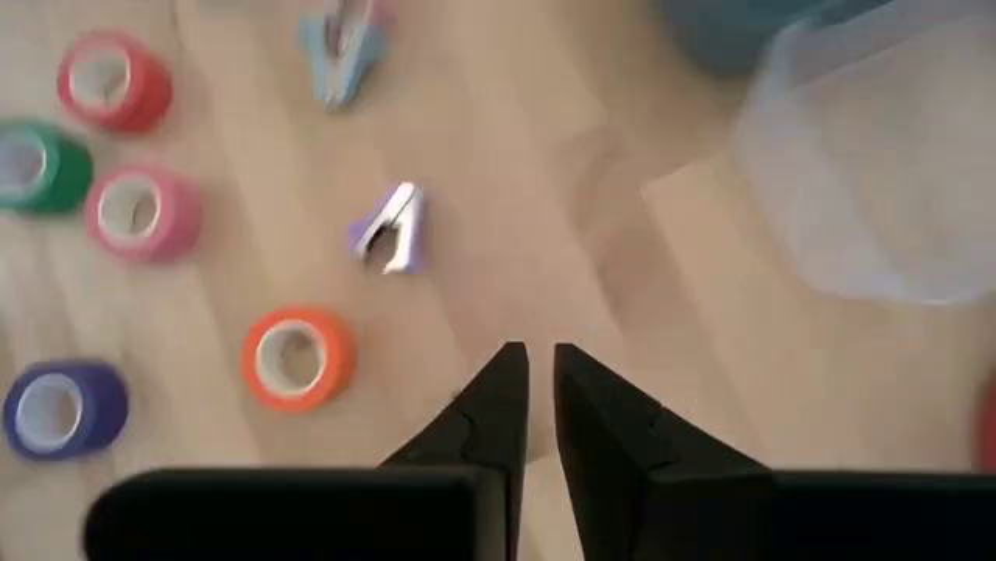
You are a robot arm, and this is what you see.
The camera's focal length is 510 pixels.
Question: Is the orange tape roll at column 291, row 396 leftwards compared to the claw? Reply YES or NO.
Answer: YES

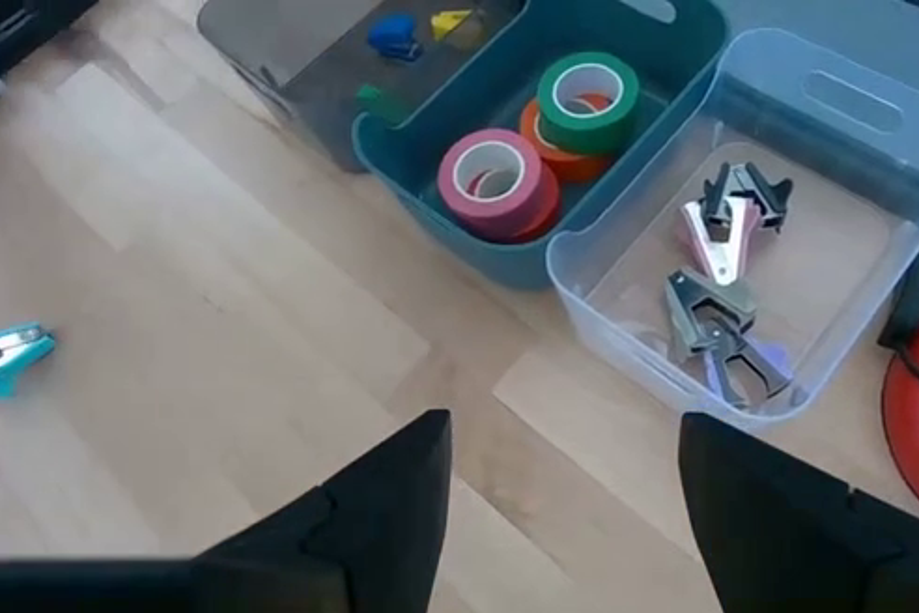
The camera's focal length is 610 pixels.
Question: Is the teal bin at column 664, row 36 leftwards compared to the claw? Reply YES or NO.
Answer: NO

